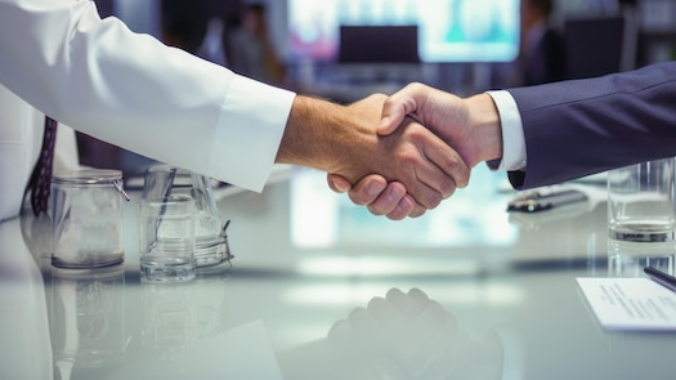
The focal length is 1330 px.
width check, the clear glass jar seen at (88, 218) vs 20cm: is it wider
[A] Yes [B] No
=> [B]
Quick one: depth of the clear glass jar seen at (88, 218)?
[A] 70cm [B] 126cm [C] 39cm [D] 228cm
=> [B]
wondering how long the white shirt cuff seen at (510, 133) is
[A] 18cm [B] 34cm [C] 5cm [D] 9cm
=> [D]
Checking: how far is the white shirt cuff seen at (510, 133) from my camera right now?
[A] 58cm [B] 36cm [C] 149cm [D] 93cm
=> [C]
